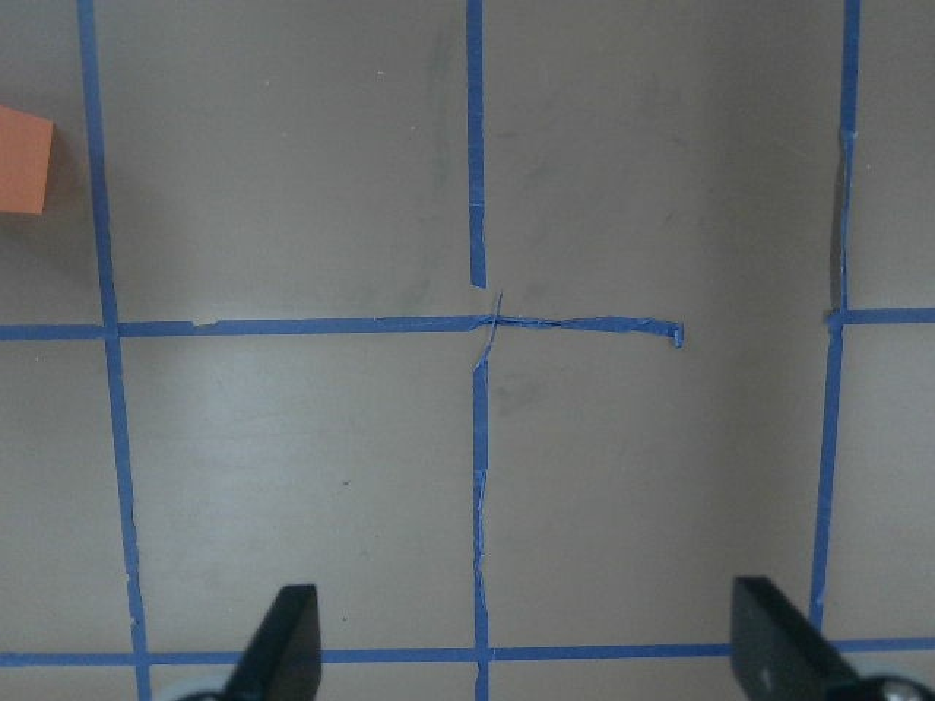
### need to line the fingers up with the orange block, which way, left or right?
Left, judging by the image.

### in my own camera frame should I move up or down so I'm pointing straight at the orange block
Up, in its own frame.

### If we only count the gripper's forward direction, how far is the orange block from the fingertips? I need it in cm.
About 25.8 centimetres.

